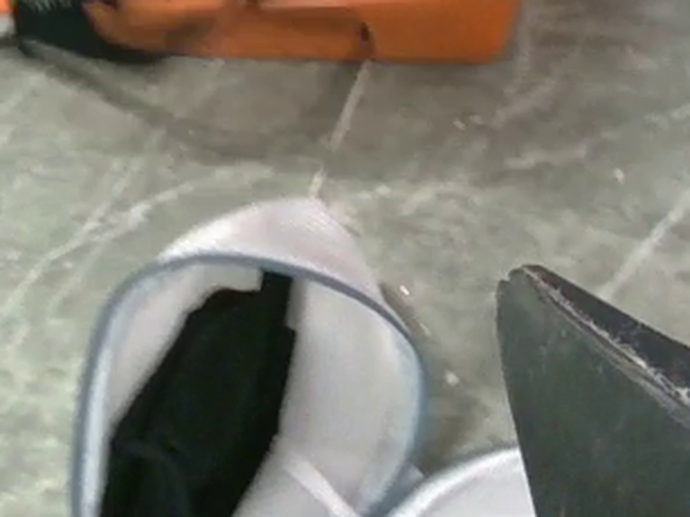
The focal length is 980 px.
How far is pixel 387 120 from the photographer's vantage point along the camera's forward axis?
1.853ft

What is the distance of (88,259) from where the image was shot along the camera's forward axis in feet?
1.982

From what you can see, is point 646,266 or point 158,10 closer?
point 646,266

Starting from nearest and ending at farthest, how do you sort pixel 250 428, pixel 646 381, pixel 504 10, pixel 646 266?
pixel 646 381 < pixel 250 428 < pixel 646 266 < pixel 504 10

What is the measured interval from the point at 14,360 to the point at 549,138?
34.3 centimetres

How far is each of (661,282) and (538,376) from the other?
1.184 ft

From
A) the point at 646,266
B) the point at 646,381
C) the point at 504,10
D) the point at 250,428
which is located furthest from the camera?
the point at 504,10

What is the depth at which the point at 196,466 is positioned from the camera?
391 mm

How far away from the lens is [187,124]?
2.036 ft

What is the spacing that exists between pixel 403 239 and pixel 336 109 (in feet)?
0.334

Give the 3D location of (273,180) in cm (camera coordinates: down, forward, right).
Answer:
(-4.6, 57.6, -4.4)

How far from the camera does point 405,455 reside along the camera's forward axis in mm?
457

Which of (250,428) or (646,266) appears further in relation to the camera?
(646,266)

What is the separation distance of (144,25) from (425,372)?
0.282 metres

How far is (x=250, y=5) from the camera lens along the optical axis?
1.682 feet

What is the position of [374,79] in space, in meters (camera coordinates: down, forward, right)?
(-0.107, 0.580, 0.016)

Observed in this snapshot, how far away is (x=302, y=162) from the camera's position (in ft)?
1.884

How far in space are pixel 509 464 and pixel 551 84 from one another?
0.207m

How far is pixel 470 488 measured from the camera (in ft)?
1.487

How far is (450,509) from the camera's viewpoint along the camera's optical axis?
1.475 feet

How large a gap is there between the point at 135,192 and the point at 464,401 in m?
0.254

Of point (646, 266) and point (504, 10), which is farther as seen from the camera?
point (504, 10)

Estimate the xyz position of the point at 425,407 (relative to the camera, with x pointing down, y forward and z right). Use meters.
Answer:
(0.066, 0.455, 0.035)
